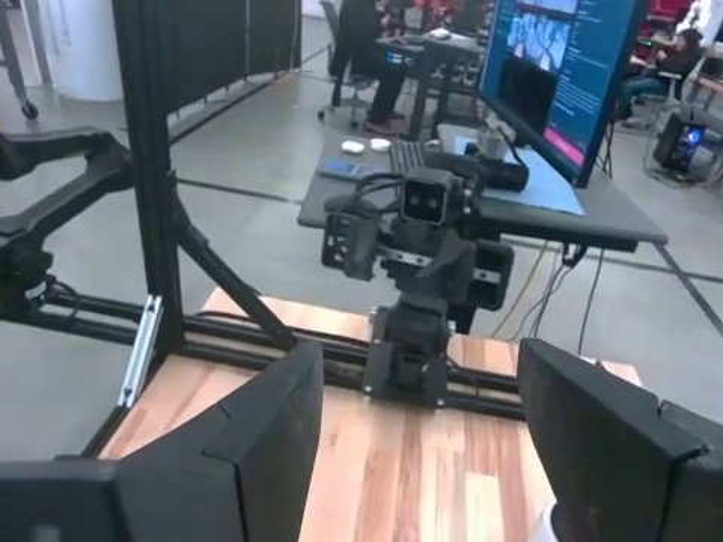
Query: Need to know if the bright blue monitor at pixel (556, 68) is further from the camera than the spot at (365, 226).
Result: Yep
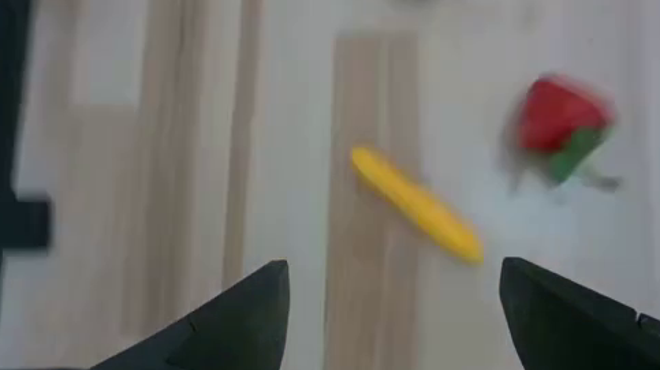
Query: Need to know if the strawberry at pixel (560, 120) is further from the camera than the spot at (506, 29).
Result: Nope
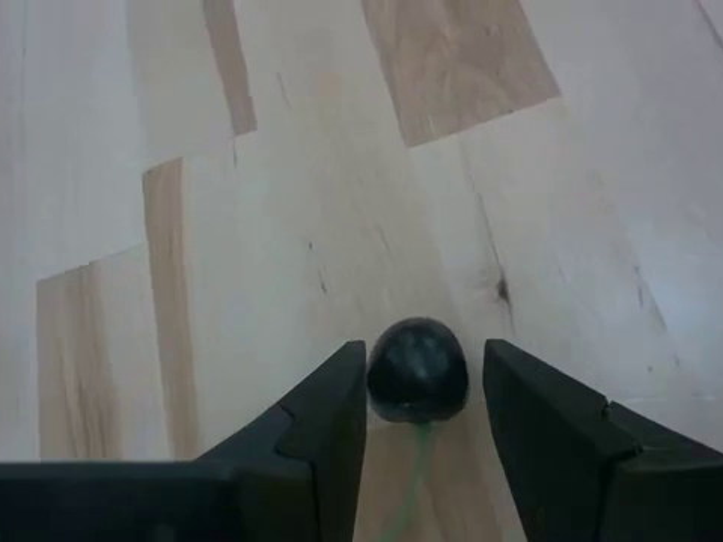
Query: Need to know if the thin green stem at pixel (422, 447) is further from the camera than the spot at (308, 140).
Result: Nope
